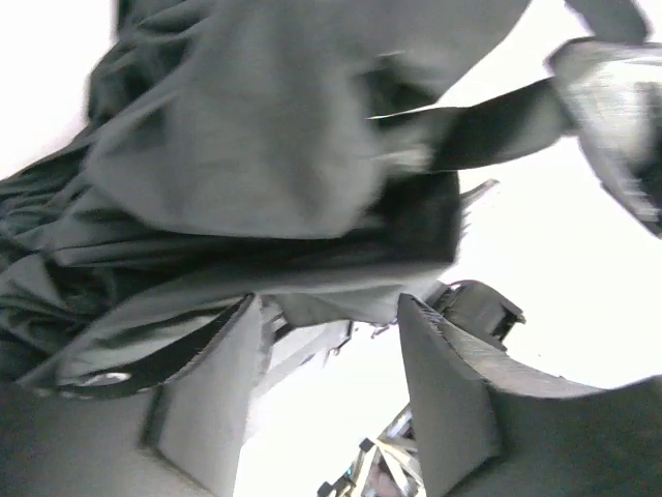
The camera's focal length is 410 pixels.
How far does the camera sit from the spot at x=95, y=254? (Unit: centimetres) 13.9 cm
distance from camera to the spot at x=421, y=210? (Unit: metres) 0.168 m
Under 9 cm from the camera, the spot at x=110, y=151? no
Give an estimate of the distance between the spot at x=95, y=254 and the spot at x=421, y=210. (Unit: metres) 0.122 m
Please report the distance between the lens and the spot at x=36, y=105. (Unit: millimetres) 164 mm
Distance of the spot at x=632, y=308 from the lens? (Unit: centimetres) 63.9 cm
